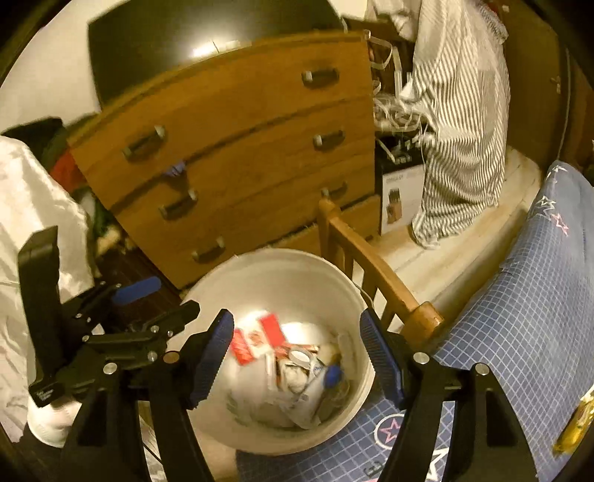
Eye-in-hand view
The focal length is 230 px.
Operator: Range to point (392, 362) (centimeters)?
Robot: 7.5 centimeters from the camera.
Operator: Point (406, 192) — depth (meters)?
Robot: Approximately 0.796 meters.
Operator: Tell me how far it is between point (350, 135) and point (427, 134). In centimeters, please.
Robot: I get 35.0 centimeters.
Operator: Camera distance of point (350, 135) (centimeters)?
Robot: Point (350, 135) sits about 57.5 centimeters away.
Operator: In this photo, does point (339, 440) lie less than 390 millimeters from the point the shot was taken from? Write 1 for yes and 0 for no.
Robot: 1
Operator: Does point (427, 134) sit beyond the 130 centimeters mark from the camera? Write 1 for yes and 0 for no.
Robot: 0
